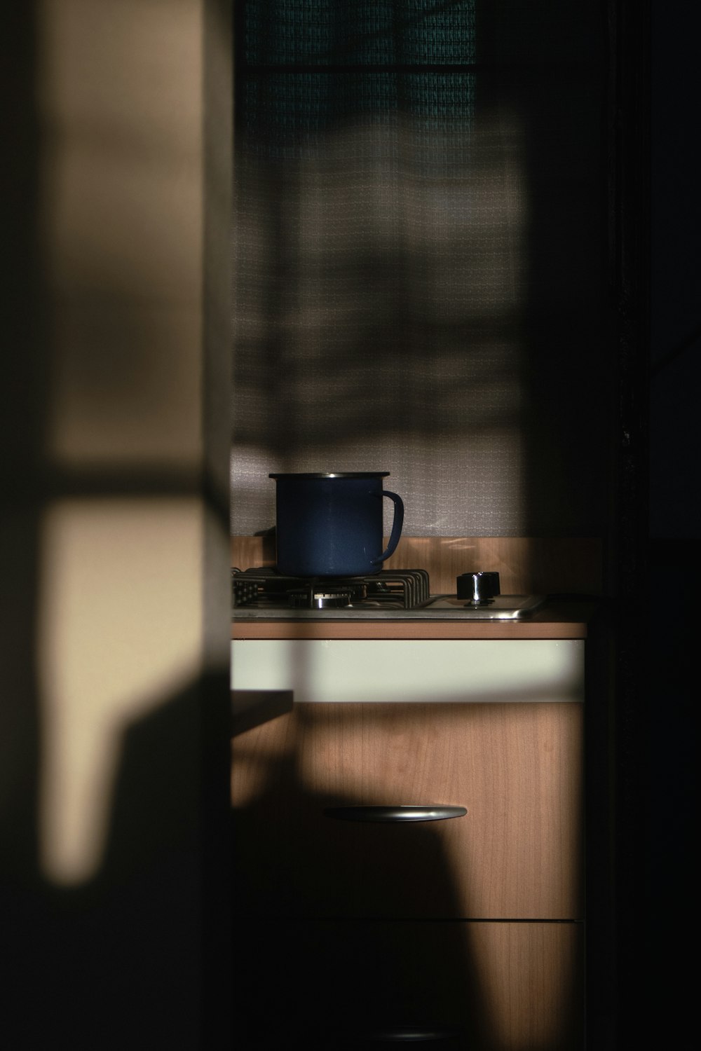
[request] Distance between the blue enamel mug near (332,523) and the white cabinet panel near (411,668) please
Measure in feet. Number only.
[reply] 0.8
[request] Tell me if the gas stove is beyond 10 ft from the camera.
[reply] No.
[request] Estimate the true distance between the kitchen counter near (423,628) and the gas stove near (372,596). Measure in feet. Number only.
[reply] 0.6
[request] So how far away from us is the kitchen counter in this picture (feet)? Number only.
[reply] 4.9
